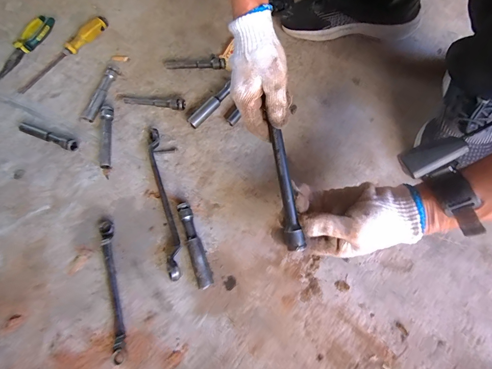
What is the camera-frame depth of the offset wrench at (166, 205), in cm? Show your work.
Edge pixels: (160, 136), (167, 268)
True size across the view ≈ 22.1 cm
Apparent size = √((167 - 160)² + (268 - 136)²) = 132 px
Focal length ≈ 280 px
Depth = focal length × true size / apparent size = 280 × 22.1 / 132 = 46.9 cm
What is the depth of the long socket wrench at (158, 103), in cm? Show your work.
Edge pixels: (124, 102), (185, 103)
True size across the view ≈ 12.3 cm
Apparent size = √((185 - 124)² + (103 - 102)²) = 61 px
Depth = focal length × true size / apparent size = 280 × 12.3 / 61 = 56.5 cm
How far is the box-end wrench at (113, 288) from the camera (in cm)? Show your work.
Edge pixels: (105, 217), (120, 363)
True size across the view ≈ 21.8 cm
Apparent size = √((120 - 105)² + (363 - 217)²) = 147 px
Depth = focal length × true size / apparent size = 280 × 21.8 / 147 = 41.5 cm
